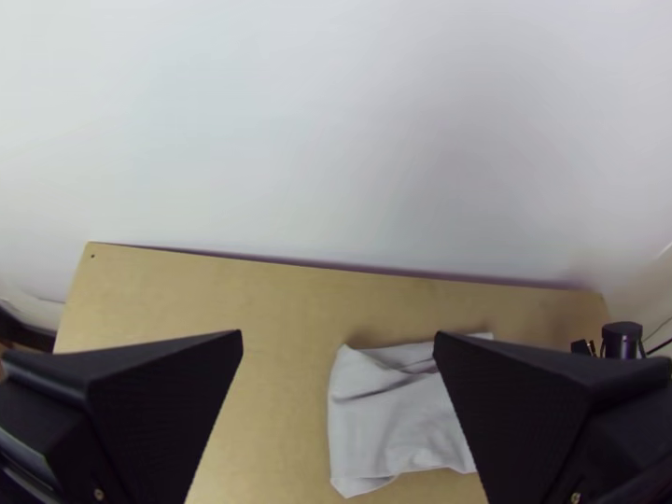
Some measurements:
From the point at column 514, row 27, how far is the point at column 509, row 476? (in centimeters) 33.3 centimeters
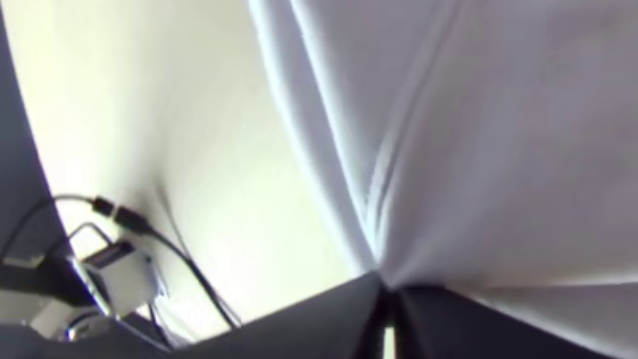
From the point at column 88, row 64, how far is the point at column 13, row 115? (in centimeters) 134.5 centimeters
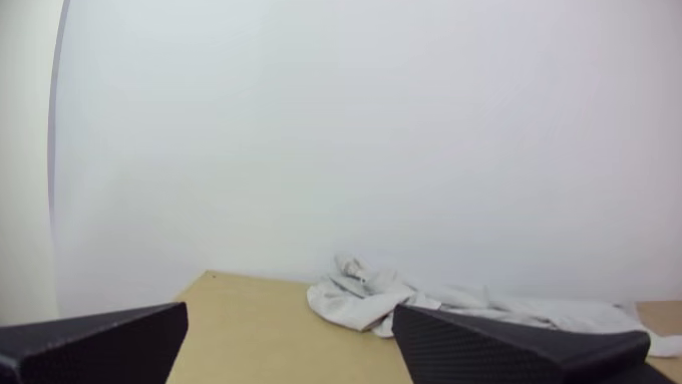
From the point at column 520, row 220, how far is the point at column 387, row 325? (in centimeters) 32.4 centimeters
